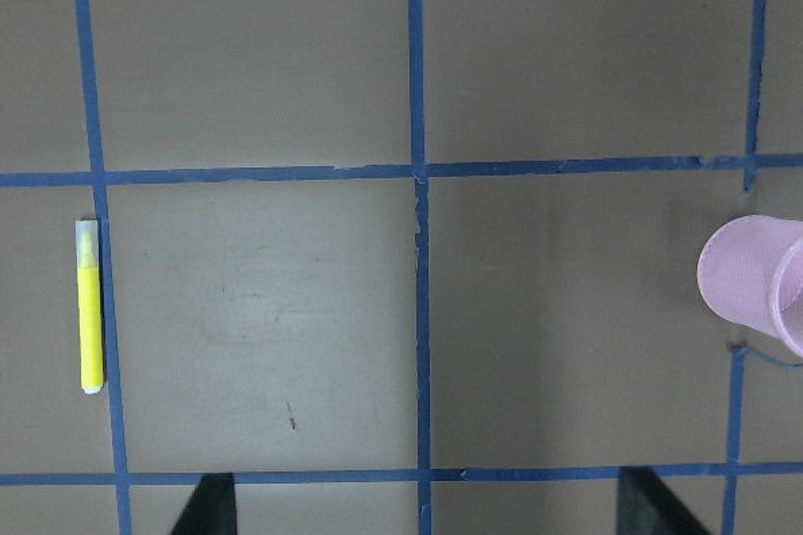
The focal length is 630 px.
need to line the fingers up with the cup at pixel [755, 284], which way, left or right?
It's right for the cup at pixel [755, 284].
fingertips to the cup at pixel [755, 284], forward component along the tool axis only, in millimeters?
I'd say 236 mm.
